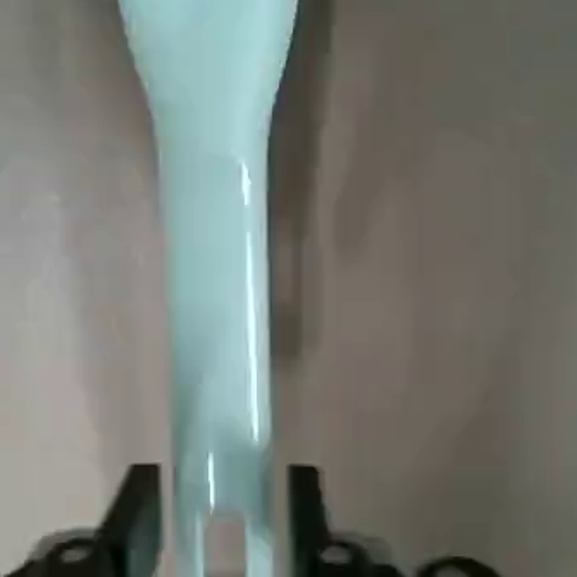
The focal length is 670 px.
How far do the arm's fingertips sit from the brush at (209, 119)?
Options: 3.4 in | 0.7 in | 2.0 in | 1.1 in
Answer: 3.4 in
